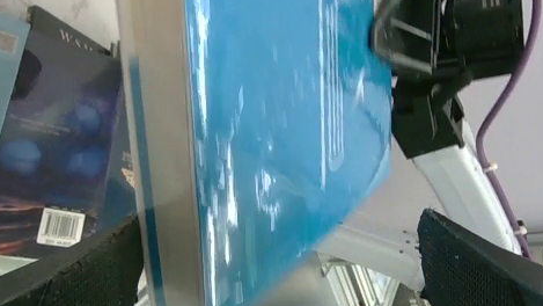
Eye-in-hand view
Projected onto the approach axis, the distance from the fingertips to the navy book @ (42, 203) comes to 6 in.
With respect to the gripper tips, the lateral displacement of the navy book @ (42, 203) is 8 in left.
